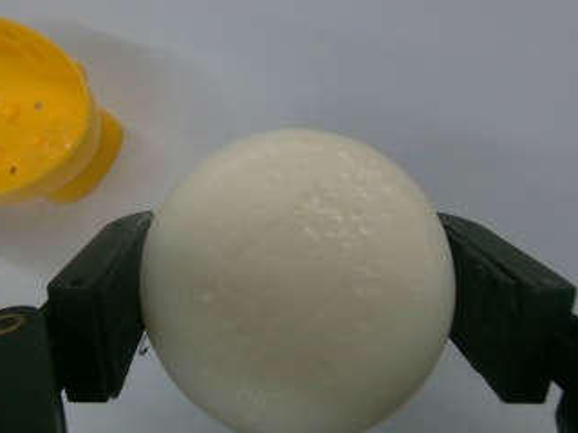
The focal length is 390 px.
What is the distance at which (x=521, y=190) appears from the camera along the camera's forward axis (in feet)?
0.547

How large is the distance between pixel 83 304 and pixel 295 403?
44 millimetres

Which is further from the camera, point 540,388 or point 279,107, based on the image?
point 279,107

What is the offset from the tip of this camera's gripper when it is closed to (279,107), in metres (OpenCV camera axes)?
(-0.005, -0.060, 0.071)

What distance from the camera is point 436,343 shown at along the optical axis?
0.261 feet

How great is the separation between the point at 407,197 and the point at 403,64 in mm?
125

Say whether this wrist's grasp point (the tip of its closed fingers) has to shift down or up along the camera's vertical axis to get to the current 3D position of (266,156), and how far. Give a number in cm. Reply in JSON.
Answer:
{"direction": "up", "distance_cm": 2.1}

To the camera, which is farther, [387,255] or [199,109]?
[199,109]

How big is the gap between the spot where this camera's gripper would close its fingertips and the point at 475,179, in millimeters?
99

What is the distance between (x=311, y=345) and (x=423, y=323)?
0.022 m

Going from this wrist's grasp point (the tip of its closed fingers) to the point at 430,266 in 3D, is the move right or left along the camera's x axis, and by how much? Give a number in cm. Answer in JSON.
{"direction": "right", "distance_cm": 2.8}

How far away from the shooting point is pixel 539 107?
0.173 metres

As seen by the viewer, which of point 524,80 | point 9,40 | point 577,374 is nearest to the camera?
point 577,374

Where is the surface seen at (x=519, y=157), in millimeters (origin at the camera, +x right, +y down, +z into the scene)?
(95, -24, 170)

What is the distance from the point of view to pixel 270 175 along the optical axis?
0.078 m

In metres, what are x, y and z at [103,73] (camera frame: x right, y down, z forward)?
(-0.097, -0.075, 0.197)

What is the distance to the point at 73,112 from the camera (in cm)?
16.5

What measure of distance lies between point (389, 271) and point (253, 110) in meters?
0.128

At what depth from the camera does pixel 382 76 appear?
0.597 ft

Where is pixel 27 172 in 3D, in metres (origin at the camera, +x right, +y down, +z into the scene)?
(-0.115, -0.020, 0.163)

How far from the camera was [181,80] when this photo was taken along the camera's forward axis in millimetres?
191

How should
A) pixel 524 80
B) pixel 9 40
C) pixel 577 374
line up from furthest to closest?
pixel 524 80
pixel 9 40
pixel 577 374

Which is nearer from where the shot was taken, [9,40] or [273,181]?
[273,181]

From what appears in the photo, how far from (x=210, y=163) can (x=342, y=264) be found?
34 mm

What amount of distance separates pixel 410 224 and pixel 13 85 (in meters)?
0.188

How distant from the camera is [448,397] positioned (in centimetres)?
15.4

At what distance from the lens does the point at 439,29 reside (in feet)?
0.604
